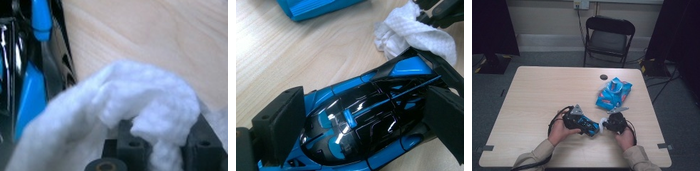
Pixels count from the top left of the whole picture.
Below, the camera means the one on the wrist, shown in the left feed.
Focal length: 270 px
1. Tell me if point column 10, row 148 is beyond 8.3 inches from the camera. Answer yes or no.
no
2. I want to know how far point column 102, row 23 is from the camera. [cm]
15.1
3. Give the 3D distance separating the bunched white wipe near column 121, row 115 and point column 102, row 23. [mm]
91
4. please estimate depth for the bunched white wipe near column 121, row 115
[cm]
7.0
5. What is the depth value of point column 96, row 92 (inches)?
2.9
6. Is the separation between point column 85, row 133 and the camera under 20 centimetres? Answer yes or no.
yes
